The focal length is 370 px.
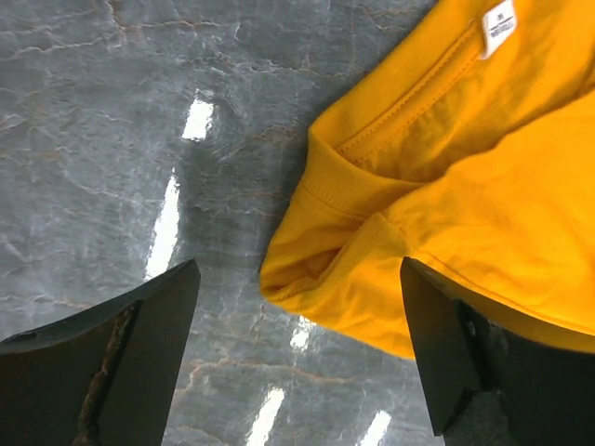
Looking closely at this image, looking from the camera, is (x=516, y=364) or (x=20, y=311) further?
(x=20, y=311)

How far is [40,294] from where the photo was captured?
0.162 meters

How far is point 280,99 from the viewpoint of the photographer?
14.8 centimetres

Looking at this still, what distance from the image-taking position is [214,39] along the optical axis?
13.9cm

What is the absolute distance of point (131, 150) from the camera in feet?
0.485

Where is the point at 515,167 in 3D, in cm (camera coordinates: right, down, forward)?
(9.3, -2.5, 15.7)

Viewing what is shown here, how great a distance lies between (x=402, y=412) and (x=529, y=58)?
7.34 inches

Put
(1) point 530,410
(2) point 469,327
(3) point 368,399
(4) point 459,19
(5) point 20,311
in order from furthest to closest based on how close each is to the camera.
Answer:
(3) point 368,399 > (5) point 20,311 > (4) point 459,19 > (2) point 469,327 > (1) point 530,410

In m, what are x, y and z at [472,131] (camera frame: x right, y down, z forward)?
(0.071, -0.039, 0.152)

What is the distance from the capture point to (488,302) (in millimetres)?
99

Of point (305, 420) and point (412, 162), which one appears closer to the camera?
point (412, 162)

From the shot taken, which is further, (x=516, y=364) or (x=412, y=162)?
(x=412, y=162)

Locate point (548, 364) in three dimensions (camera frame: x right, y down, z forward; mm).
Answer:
(42, 24, 61)

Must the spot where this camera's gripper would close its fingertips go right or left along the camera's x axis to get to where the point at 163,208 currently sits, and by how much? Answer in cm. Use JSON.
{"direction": "left", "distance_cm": 5.8}

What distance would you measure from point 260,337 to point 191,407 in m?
0.055

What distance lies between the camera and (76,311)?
16.6 centimetres

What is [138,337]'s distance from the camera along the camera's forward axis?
9.6 cm

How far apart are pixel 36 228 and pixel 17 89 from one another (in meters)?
0.056

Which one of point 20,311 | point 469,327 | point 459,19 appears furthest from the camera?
point 20,311

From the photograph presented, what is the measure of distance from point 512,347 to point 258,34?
0.133m

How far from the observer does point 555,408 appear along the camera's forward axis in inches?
2.38

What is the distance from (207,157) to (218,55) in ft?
0.131

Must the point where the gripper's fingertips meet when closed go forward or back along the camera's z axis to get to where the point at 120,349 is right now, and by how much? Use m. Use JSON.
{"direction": "back", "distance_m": 0.063}

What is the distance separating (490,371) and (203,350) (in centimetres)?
13.8

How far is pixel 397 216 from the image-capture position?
0.146 meters

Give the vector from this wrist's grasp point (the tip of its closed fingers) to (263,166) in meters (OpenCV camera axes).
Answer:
(-0.015, -0.043, 0.006)

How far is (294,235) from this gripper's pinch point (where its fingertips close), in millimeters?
15
